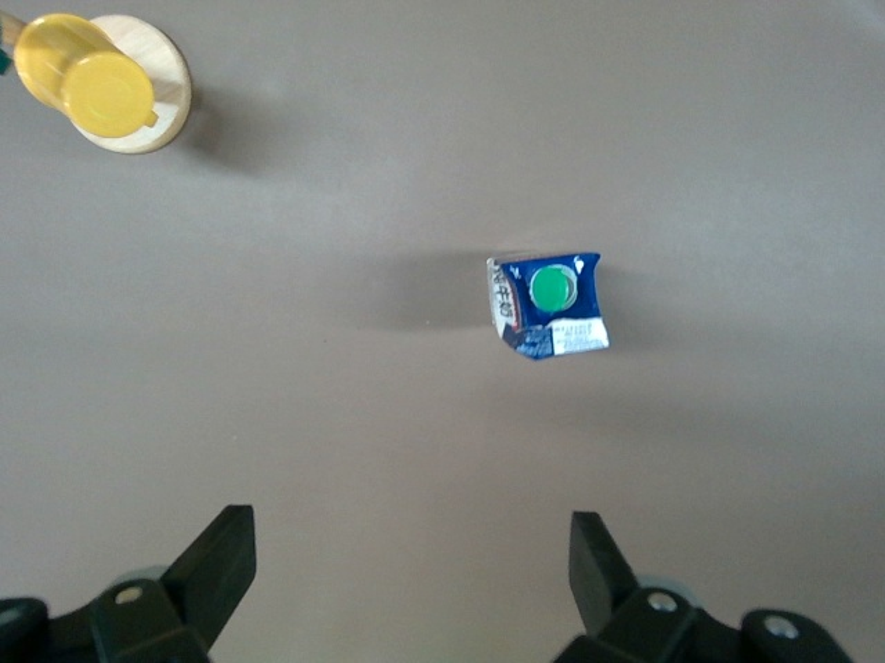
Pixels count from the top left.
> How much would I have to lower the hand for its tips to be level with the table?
42.3 cm
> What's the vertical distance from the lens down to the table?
57.4 cm
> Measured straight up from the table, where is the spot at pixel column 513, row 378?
0.0 cm
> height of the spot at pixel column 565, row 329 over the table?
20.0 cm
